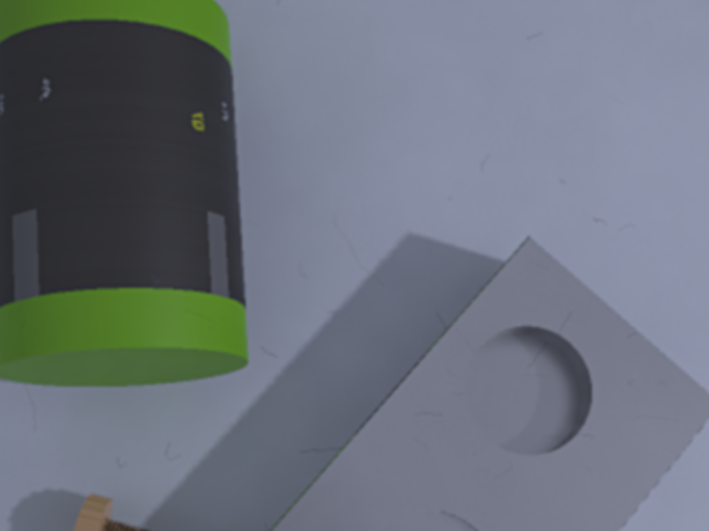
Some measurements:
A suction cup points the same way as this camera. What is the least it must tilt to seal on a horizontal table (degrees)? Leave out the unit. 15
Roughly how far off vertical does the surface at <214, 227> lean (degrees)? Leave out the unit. 36
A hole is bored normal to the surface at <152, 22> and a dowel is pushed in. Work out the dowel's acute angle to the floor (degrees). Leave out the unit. 65
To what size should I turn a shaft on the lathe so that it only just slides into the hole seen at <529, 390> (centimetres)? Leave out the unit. 3.8
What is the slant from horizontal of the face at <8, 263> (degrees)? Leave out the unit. 49
